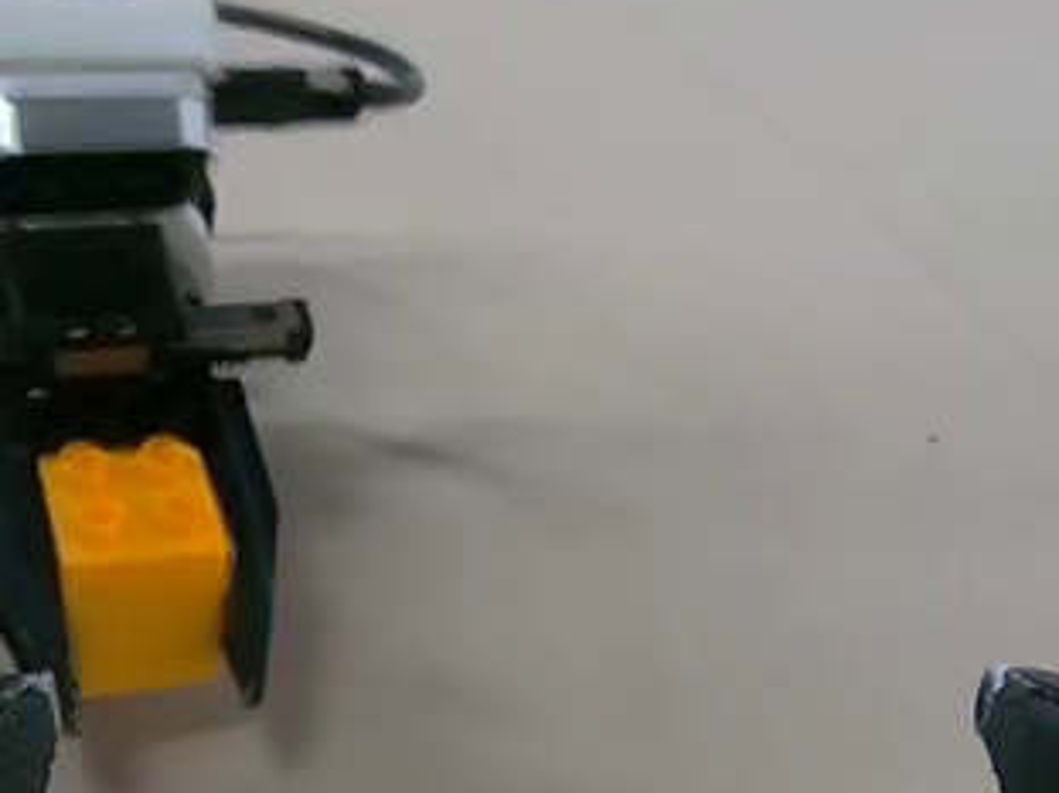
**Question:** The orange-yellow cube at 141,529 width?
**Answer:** About 3.2 centimetres.

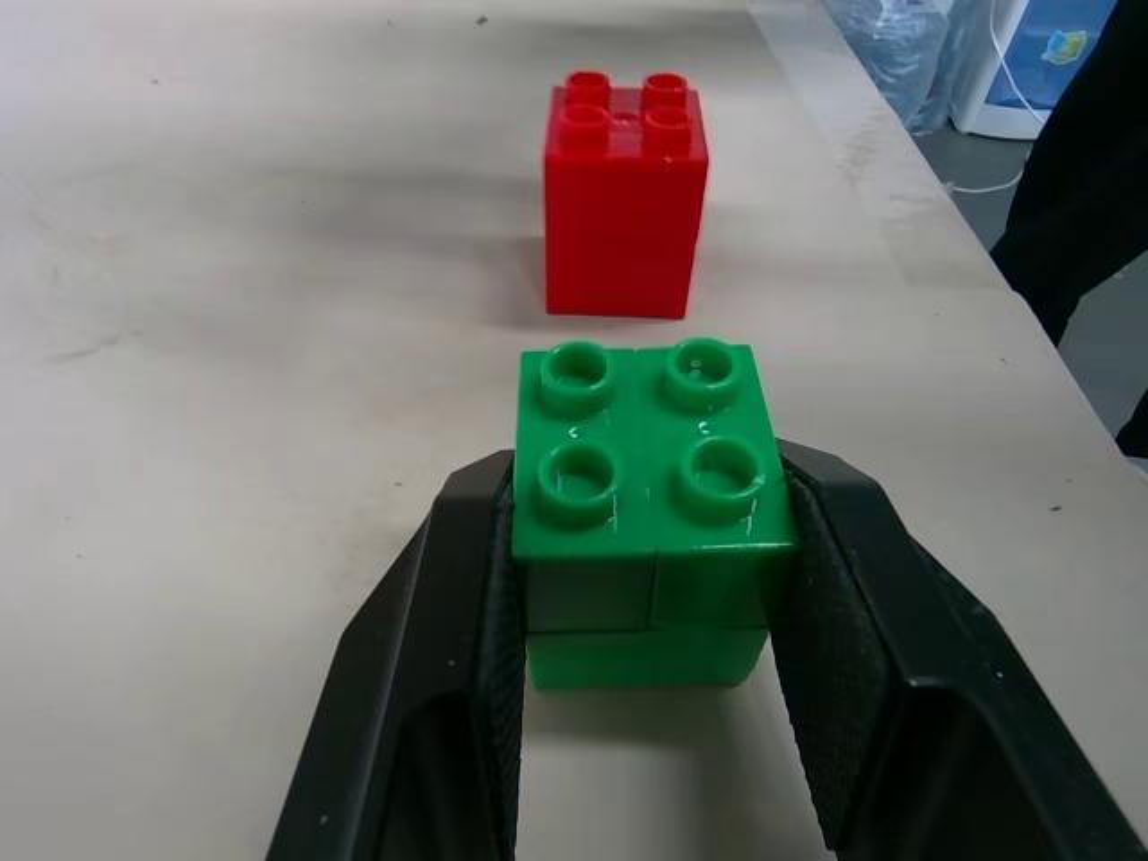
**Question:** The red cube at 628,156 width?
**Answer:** About 3.0 centimetres.

